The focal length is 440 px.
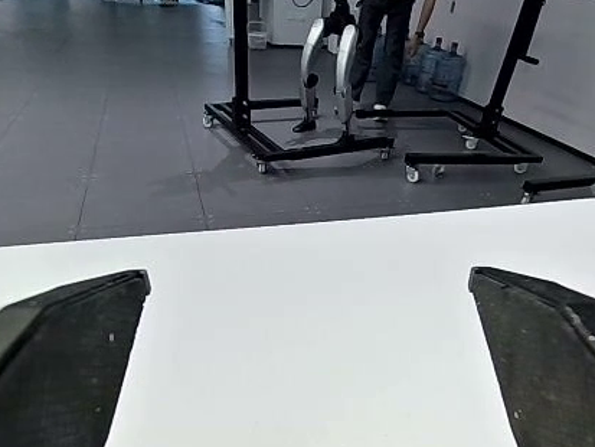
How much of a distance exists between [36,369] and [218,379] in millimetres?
213

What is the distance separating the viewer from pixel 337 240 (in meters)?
0.412

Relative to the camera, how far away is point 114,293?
8.7cm

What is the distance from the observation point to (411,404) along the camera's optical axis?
257 millimetres

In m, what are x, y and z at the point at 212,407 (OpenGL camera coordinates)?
(-0.049, -0.106, -0.245)

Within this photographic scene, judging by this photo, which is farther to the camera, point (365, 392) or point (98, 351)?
point (365, 392)

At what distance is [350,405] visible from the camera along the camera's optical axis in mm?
253

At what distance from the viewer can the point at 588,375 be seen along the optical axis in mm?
61

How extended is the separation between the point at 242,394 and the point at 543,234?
0.364m

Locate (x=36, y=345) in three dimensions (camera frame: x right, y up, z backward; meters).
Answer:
(-0.039, -0.018, -0.065)

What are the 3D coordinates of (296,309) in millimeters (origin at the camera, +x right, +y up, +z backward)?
(-1, -65, -325)

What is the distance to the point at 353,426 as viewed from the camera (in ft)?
0.791

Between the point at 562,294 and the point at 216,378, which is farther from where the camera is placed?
the point at 216,378

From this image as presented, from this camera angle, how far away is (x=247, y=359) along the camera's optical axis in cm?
27.9

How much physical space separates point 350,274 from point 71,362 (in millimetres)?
308

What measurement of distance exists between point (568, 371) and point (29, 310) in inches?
3.31

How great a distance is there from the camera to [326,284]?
1.160ft

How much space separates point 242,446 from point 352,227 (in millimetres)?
254

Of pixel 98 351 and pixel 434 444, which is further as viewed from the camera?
pixel 434 444

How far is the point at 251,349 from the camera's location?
28.7cm

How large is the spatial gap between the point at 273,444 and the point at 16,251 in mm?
273
